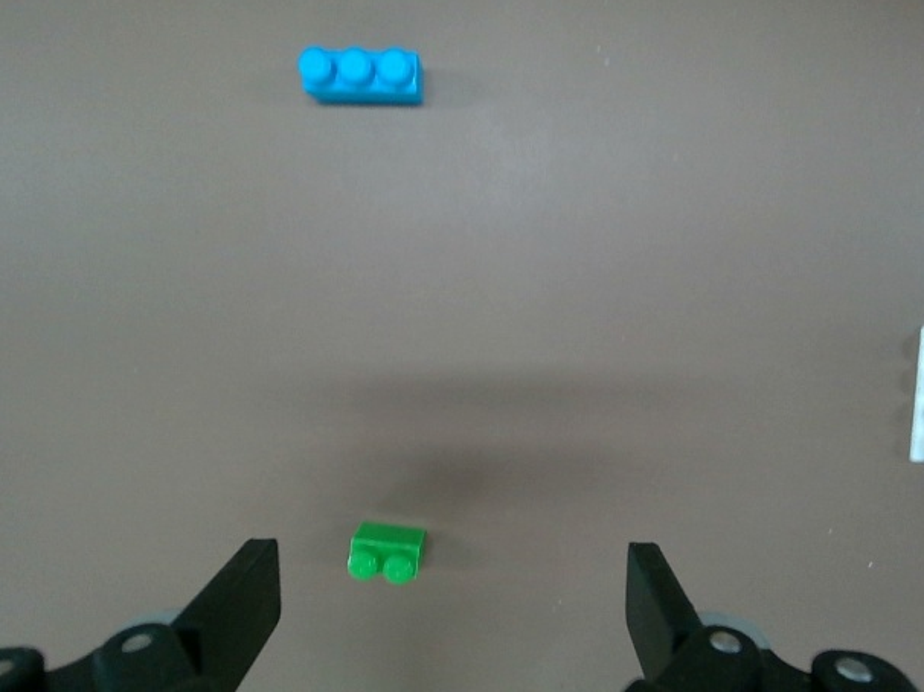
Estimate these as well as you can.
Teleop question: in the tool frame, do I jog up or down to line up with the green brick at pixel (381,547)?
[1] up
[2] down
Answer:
[2]
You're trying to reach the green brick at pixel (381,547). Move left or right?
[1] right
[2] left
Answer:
[2]
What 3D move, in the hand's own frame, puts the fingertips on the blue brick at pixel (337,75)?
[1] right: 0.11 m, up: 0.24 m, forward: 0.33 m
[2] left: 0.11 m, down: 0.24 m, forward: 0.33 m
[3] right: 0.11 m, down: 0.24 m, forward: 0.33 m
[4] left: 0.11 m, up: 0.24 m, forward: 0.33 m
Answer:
[4]
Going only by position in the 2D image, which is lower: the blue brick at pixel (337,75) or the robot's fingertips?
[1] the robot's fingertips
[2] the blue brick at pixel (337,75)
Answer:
[1]
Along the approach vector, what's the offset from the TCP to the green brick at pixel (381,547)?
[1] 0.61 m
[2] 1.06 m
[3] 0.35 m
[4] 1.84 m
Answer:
[3]
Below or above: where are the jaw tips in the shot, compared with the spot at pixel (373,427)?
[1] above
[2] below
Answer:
[2]
